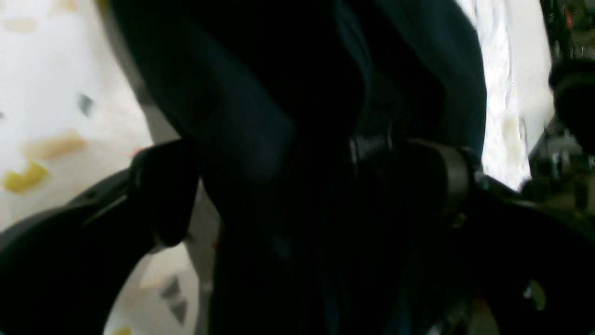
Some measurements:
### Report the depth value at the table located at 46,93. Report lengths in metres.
Around 0.083 metres.

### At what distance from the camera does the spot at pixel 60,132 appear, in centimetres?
Close to 8.5 centimetres.

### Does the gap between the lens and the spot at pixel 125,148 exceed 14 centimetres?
no

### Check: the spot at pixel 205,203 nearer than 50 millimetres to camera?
no

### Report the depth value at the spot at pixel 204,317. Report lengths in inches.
I'd say 4.4 inches.

